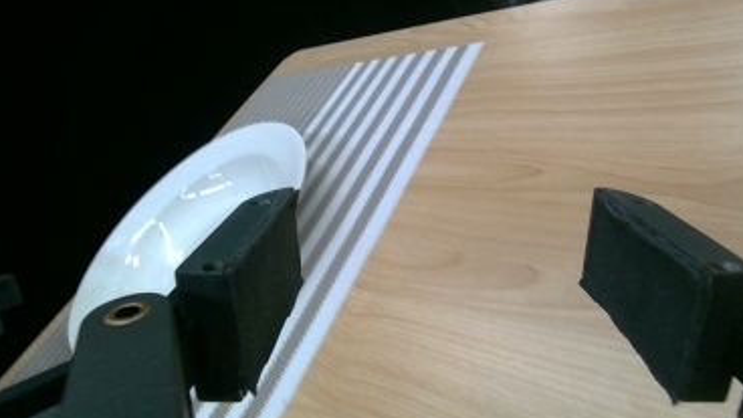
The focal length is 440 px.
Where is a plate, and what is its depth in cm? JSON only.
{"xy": [249, 164], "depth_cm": 36.8}
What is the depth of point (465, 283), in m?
0.219
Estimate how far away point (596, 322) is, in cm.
17.8
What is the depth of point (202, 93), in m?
1.070
